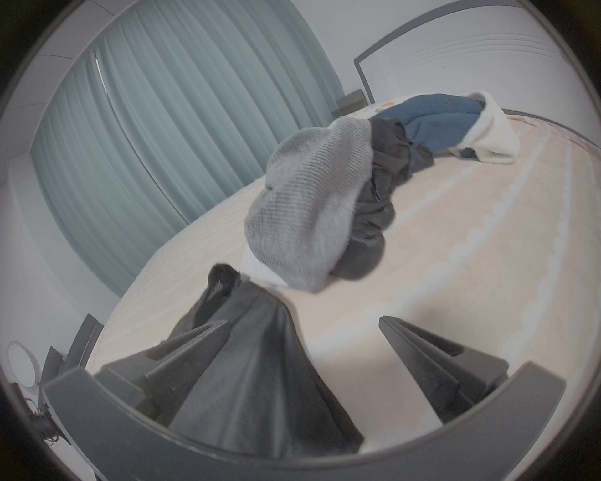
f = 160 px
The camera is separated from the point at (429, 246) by 12 cm.
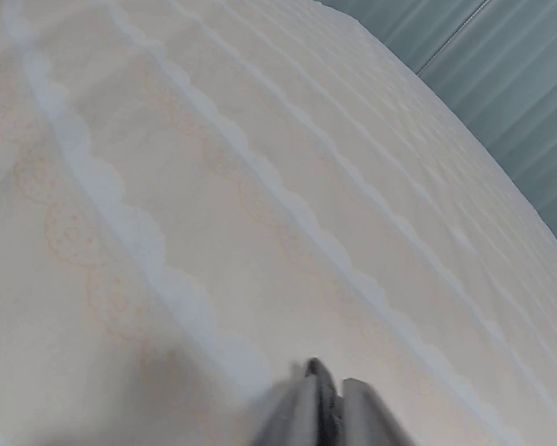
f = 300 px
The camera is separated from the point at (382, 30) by 106 cm.
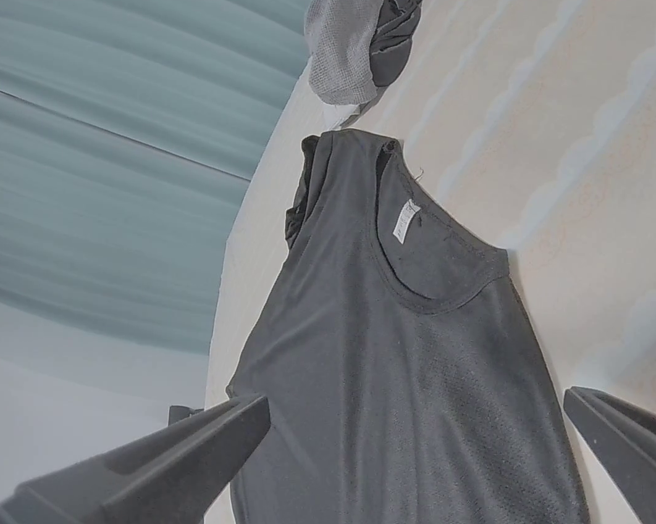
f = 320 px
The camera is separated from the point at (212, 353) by 129 cm.
